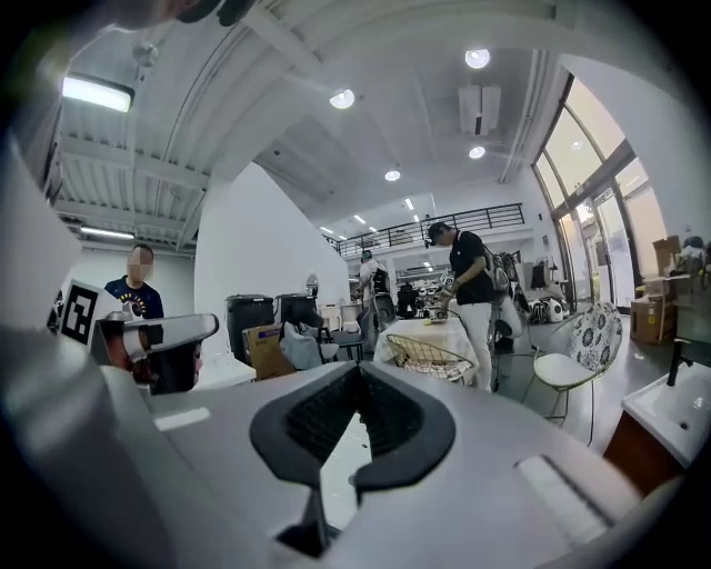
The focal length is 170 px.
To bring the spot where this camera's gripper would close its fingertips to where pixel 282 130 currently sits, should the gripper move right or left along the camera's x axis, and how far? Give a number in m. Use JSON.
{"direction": "left", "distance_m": 0.633}

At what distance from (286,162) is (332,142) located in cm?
176.7

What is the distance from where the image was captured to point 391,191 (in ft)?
21.194

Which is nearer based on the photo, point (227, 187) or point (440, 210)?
point (227, 187)

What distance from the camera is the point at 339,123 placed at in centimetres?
377.4

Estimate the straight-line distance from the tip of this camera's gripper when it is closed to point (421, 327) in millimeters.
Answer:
1372

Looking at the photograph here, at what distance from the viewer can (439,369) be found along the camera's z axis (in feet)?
2.904

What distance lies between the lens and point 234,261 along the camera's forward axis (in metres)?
2.054

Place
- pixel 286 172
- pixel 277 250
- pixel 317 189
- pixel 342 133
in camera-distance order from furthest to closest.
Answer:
pixel 317 189 > pixel 286 172 > pixel 342 133 > pixel 277 250

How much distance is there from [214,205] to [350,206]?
22.275 feet

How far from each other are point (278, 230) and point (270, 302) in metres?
1.570

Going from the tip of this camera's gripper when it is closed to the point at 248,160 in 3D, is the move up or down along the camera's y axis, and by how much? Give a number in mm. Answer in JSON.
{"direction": "up", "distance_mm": 1244}

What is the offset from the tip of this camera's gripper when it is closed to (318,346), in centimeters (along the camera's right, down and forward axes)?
(-34.8, 51.3, 126.4)

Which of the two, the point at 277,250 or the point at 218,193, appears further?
the point at 277,250

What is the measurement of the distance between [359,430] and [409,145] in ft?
21.241

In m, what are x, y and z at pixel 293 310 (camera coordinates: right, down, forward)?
(-1.011, 0.464, 2.469)

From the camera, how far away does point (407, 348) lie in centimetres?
109.0

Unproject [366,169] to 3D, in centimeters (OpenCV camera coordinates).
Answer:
(24.4, -414.6, 561.1)

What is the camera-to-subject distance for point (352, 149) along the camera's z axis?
4.717 meters

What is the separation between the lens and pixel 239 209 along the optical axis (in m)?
2.165

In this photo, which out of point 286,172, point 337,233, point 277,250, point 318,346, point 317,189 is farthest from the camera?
point 337,233

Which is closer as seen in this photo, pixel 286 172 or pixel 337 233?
pixel 286 172

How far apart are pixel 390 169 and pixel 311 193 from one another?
345.0 centimetres

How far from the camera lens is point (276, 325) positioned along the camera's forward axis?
1865mm

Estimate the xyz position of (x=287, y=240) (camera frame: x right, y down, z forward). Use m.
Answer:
(-1.432, -0.792, 3.133)

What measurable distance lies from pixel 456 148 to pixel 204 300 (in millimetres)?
7041

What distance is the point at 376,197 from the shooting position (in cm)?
684.6
